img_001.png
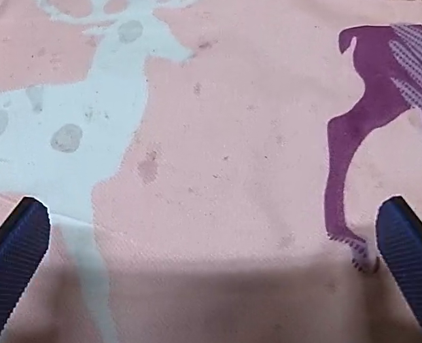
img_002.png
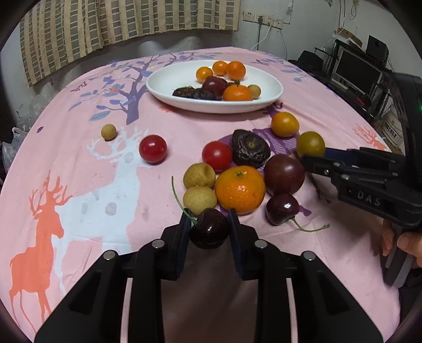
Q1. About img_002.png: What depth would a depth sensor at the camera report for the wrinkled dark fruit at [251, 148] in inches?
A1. Roughly 6.3 inches.

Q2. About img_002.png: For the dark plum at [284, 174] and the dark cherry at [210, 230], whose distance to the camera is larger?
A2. The dark plum.

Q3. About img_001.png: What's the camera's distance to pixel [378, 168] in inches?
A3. Roughly 5.9 inches.

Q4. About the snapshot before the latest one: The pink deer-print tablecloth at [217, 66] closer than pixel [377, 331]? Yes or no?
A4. No.

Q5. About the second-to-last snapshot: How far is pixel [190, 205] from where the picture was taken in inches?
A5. Roughly 5.7 inches.

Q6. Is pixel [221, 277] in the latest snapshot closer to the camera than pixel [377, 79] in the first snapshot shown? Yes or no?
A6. Yes.

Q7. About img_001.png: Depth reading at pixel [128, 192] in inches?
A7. Roughly 5.8 inches.

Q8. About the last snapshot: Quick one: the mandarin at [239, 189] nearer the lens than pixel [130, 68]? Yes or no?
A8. Yes.

